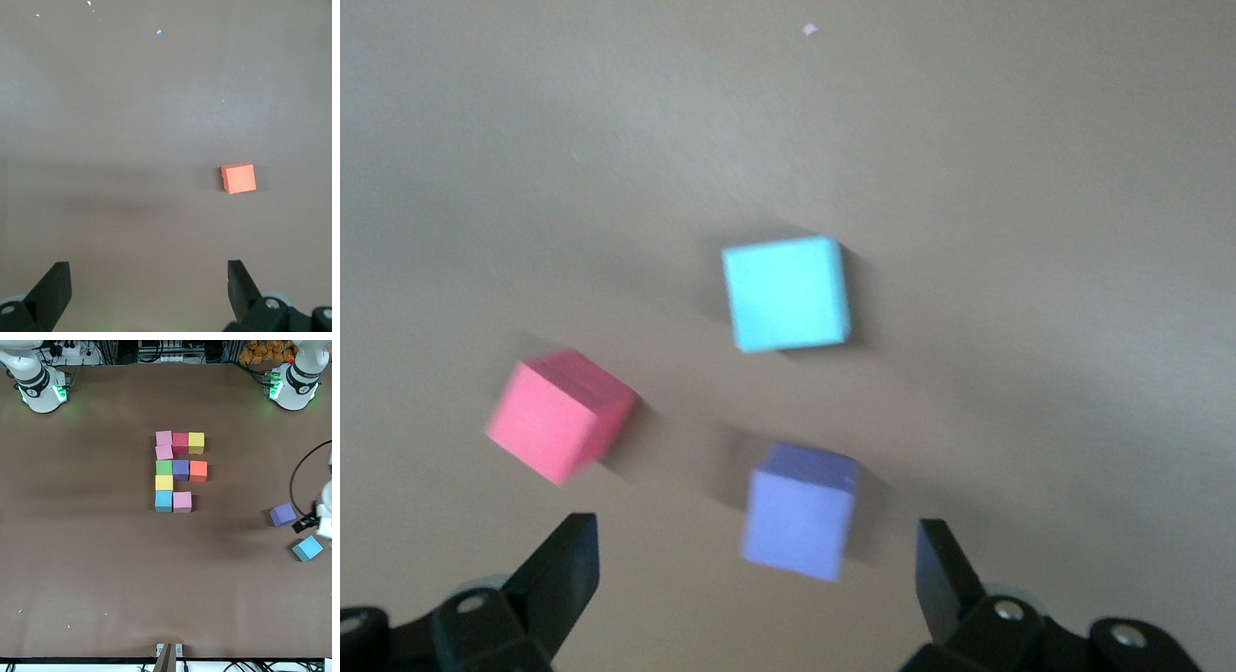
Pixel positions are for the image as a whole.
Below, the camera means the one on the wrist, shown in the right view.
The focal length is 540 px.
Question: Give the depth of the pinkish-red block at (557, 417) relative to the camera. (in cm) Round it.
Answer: 34 centimetres

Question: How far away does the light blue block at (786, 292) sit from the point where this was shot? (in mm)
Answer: 308 millimetres

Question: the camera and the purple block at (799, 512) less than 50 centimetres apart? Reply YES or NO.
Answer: YES

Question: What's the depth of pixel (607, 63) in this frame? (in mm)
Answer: 366 millimetres

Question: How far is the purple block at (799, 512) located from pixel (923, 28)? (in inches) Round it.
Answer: 12 inches

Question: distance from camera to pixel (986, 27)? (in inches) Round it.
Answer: 13 inches

